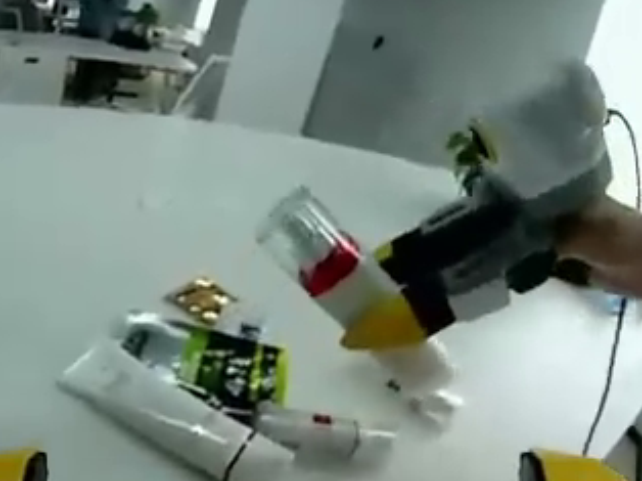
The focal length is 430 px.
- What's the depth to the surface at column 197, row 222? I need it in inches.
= 23.9
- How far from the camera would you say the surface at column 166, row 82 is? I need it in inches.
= 131.4
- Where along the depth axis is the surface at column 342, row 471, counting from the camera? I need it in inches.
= 12.2
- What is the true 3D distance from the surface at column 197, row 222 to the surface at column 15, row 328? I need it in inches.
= 12.9
